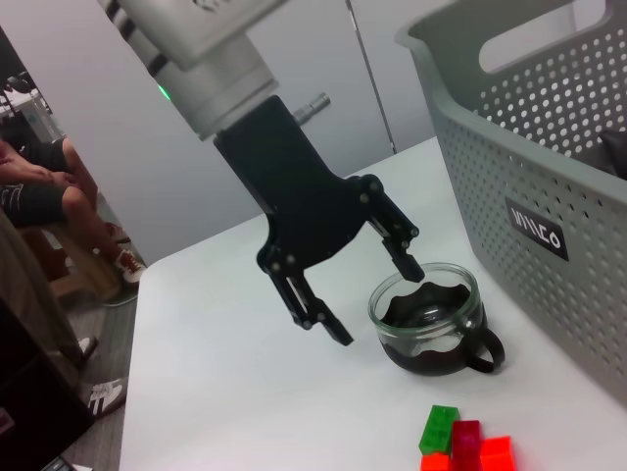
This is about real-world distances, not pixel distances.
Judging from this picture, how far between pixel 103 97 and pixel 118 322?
1.53m

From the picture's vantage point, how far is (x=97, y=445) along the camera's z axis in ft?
5.42

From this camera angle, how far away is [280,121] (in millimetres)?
324

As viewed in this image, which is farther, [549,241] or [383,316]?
[383,316]

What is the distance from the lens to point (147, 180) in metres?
0.86

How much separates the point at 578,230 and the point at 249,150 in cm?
17.2

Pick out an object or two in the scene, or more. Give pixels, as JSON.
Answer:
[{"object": "teacup", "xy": [430, 315]}]

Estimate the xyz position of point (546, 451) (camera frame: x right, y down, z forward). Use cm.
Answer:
(12.6, 11.8, 33.2)

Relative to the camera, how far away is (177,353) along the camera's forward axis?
54.4 centimetres

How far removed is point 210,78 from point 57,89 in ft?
1.88

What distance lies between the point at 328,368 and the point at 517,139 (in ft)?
0.77

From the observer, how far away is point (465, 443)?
1.118ft

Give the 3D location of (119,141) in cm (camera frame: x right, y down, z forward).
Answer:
(-28.0, -13.7, 83.5)

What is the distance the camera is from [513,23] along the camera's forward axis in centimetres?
45.6

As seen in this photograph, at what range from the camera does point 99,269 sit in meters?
2.23

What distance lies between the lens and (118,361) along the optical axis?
1.95 m
